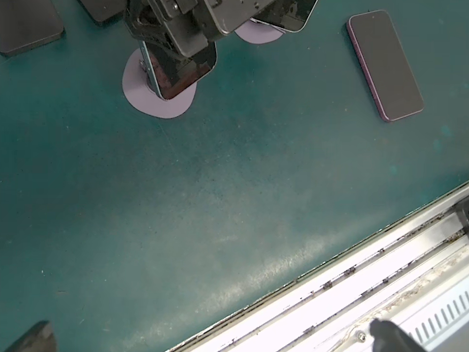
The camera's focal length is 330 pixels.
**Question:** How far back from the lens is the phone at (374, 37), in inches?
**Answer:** About 18 inches.

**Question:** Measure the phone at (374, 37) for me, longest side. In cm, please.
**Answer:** About 15 centimetres.

